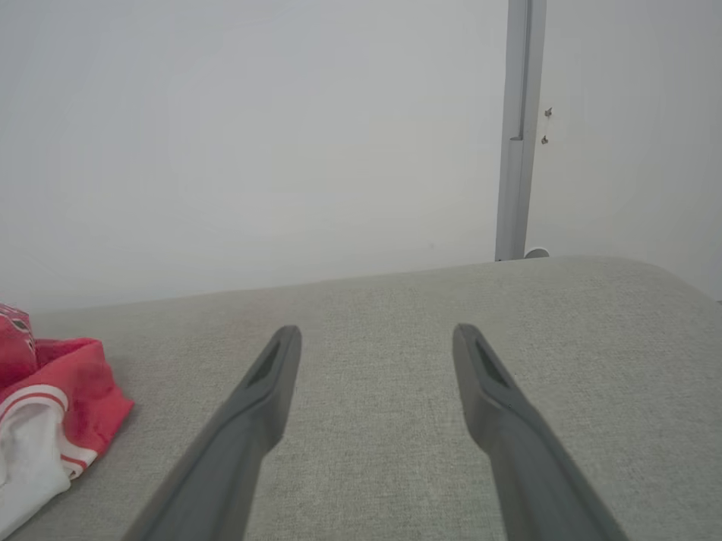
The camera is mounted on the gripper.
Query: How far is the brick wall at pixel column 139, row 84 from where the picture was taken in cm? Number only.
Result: not in view
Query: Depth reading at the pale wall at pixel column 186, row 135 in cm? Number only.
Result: 51.0
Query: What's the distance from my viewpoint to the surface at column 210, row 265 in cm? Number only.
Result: 60.2
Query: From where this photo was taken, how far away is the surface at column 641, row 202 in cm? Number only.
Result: 58.9
